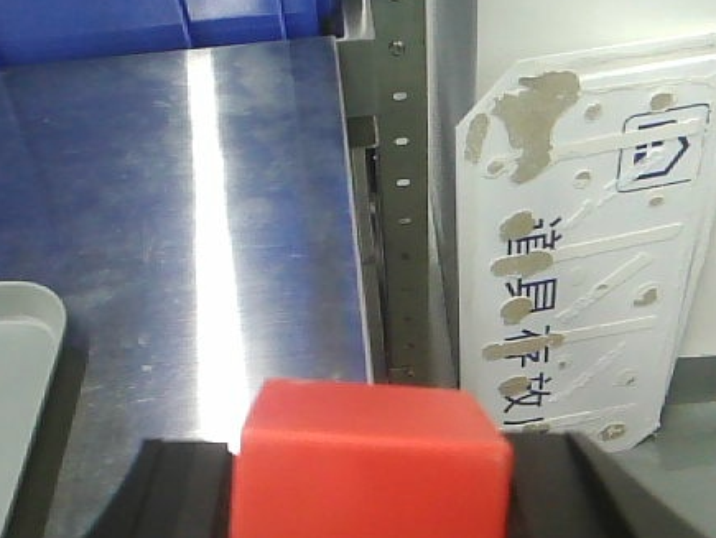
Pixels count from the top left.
For the point at (693,264) and the point at (45,496), how much farther from the camera is the first? Use mm. Leave out the unit.
677

As seen in the photo, which lies farther from the camera: the point at (650,346) or the point at (45,463)?
point at (650,346)

Could you work out the distance between the point at (45,496) and the point at (650,346)? Use mm. Leave out the unit.
902

I'd like to know which is nearer the camera: the point at (492,185) or the point at (672,375).
point at (492,185)

Tell me how far into the scene the point at (405,527) sits, measured from the camera. Use mm. Leave out the unit.
95

Please compute the straight-line distance between the point at (672,375) and the point at (45,463). Use mm. Leave out the unit.
1021

